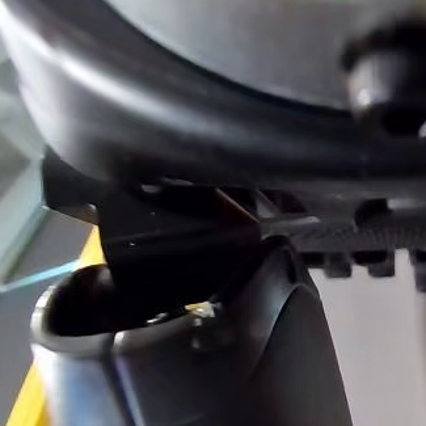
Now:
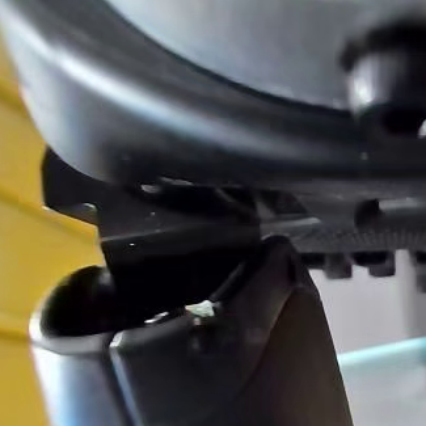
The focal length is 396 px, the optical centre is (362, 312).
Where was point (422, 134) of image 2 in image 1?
on the gripper
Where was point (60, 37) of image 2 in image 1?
on the gripper
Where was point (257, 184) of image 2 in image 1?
on the gripper
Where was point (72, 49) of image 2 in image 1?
on the gripper
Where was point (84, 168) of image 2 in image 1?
on the gripper
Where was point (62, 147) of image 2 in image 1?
on the gripper
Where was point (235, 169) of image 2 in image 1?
on the gripper
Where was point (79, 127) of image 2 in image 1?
on the gripper
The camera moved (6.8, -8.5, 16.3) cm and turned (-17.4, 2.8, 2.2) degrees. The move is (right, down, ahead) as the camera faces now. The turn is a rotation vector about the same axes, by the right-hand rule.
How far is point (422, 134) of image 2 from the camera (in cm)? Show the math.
Match in image 1: it moves with the camera, so can't triangulate
Depth ≈ 5.2 cm
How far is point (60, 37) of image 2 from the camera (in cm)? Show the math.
Match in image 1: it moves with the camera, so can't triangulate
Depth ≈ 4.9 cm
